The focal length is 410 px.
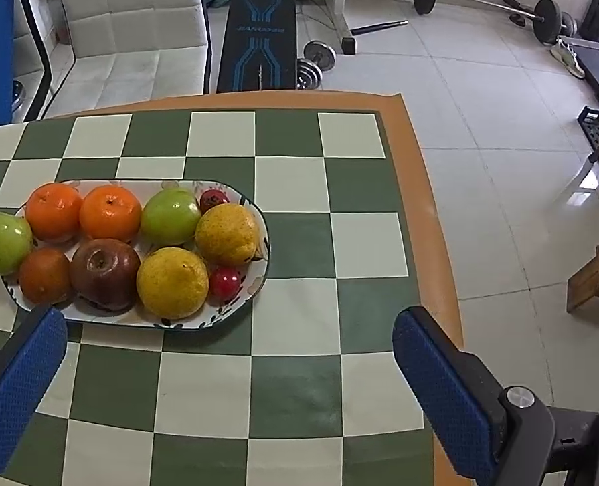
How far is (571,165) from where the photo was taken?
60.42 inches

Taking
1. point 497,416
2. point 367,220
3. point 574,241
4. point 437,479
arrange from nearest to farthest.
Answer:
point 497,416, point 437,479, point 367,220, point 574,241

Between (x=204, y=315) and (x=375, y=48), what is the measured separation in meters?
1.778

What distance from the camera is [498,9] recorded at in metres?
2.144

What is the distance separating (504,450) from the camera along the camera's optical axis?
6.8cm

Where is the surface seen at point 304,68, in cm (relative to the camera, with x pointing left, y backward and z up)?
(-3.3, -149.1, 66.6)

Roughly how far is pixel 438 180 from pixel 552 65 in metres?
1.367

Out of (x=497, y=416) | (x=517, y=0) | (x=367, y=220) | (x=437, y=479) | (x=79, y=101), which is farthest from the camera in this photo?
(x=517, y=0)

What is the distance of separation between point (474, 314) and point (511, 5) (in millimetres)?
2078

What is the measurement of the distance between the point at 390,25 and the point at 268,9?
27.97 inches

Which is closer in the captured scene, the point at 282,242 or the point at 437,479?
the point at 437,479

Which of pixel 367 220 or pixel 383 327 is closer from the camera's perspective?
pixel 383 327

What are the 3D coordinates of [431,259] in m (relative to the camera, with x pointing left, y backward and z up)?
(-0.140, -0.421, -0.019)

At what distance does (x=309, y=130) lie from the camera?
49.2cm

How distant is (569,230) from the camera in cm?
136.7

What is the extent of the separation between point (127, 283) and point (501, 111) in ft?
5.912

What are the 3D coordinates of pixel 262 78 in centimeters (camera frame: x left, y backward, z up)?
(12.3, -141.0, 59.4)

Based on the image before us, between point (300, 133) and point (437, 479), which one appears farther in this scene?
point (300, 133)

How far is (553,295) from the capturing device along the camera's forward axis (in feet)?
4.029

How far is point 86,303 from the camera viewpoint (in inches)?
13.66

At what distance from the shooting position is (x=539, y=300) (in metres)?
1.215

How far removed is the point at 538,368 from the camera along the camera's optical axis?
3.618 feet
